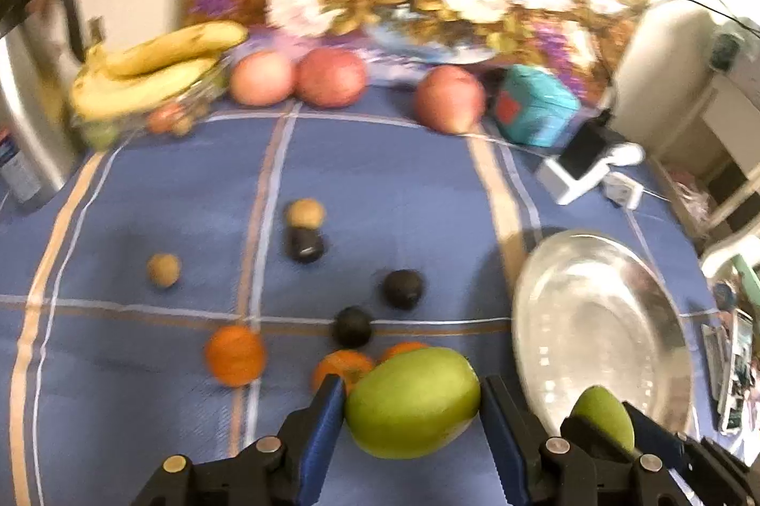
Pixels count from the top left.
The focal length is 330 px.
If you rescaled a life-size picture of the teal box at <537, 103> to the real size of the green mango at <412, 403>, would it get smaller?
Yes.
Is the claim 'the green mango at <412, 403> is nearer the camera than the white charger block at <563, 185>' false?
No.
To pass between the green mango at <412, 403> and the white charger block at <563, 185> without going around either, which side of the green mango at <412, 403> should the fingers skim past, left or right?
Right.
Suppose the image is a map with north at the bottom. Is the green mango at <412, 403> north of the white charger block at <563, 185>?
Yes.
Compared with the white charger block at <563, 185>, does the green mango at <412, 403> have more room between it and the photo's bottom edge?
No.
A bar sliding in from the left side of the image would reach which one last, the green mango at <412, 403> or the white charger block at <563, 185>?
The white charger block.
